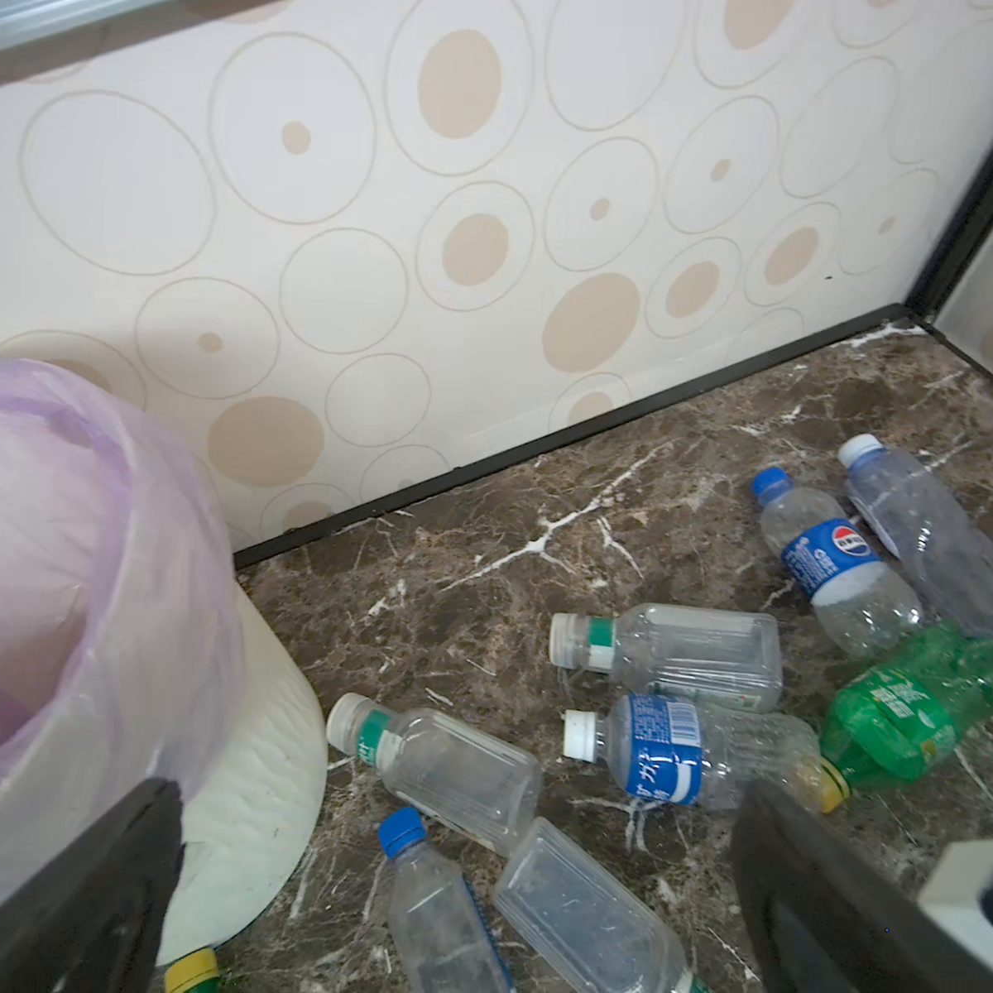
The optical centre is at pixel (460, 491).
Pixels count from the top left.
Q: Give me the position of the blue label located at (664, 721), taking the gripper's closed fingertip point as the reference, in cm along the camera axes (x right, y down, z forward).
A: (14.0, 9.0, 27.9)
